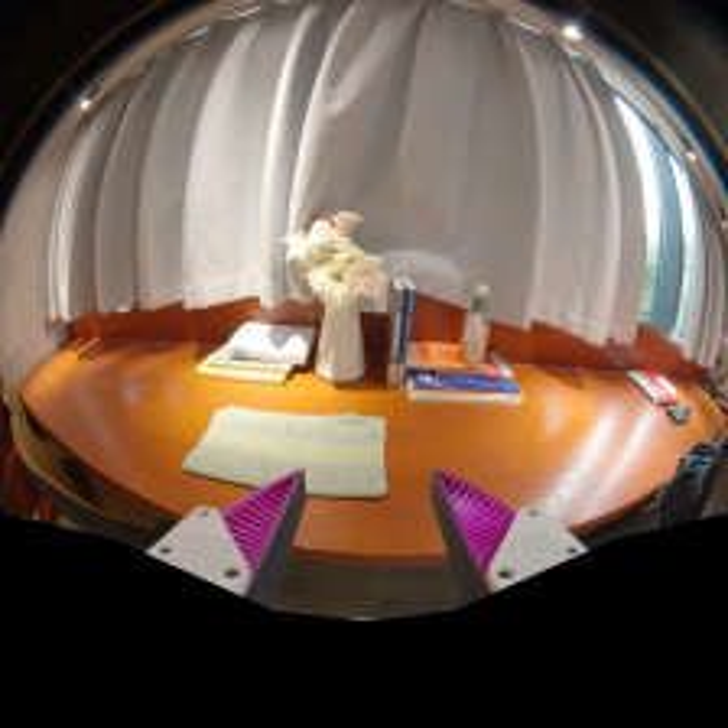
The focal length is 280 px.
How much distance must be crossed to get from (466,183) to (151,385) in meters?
1.033

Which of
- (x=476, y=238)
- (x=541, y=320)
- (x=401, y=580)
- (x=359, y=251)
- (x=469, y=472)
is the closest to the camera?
(x=469, y=472)

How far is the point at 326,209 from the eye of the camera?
617 mm

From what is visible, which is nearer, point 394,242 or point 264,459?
point 264,459

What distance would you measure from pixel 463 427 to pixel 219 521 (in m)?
0.547

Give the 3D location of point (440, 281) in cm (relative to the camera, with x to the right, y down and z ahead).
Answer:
(20.6, -22.3, 73.5)

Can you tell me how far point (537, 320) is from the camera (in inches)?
29.38

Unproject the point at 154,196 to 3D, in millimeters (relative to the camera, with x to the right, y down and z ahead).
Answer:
(-636, -504, 552)

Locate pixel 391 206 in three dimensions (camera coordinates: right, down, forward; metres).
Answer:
(0.071, -0.411, 0.664)

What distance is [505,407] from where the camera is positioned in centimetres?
62.3

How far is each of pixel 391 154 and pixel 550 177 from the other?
1.569 ft

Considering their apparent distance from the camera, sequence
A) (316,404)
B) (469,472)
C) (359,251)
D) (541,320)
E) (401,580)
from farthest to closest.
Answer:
(401,580) > (541,320) > (316,404) > (359,251) > (469,472)

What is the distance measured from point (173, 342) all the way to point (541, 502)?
3.864ft

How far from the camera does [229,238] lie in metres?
0.653

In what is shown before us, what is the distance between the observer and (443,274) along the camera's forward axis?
73.0 cm

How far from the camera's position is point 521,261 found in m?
0.590

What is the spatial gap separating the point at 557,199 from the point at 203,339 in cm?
123.3

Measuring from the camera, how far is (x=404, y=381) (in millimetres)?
704

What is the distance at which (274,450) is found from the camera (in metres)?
0.478

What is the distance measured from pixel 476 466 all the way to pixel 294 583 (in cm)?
91.7

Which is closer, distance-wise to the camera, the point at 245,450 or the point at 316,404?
the point at 245,450

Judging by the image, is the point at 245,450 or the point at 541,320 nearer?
the point at 245,450

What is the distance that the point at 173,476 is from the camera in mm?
388
